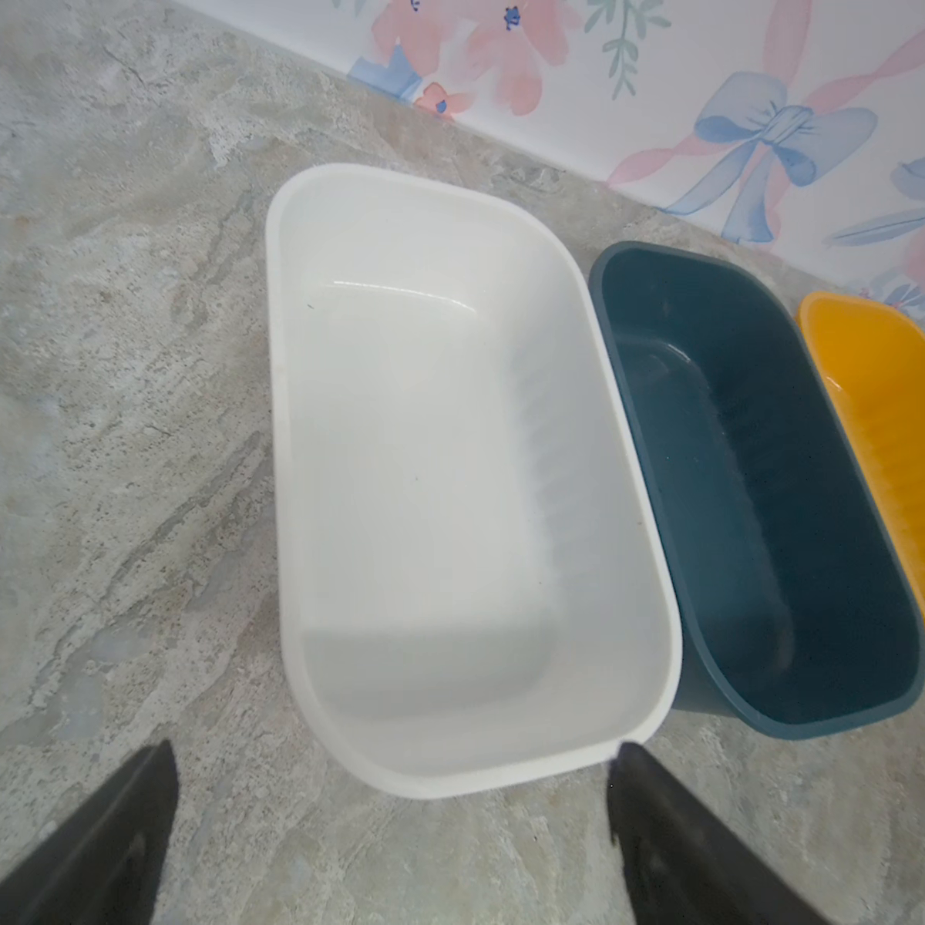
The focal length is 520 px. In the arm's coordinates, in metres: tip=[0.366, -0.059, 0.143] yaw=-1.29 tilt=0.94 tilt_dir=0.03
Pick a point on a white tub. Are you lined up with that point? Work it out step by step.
White tub: pixel (482, 624)
Where the gripper would land, going straight down: (280, 749)
Gap right in the image ≈ 0.093 m
Gap up in the image ≈ 0.050 m
Image right, in the arm's axes = (cos(yaw), sin(yaw)) = (cos(-1.29), sin(-1.29)) = (0.277, -0.961)
Image up, in the arm's axes = (-sin(yaw), cos(yaw)) = (0.961, 0.277)
Move = gap right * image right + gap up * image up = 0.093 * (0.277, -0.961) + 0.050 * (0.961, 0.277) = (0.074, -0.076) m
Target = tip + move = (0.366, -0.059) + (0.074, -0.076) = (0.440, -0.135) m
Length of the move = sqrt(0.074^2 + (-0.076)^2) = 0.106 m
Lined up (within 0.02 m)? 0.106 >= 0.02, so no
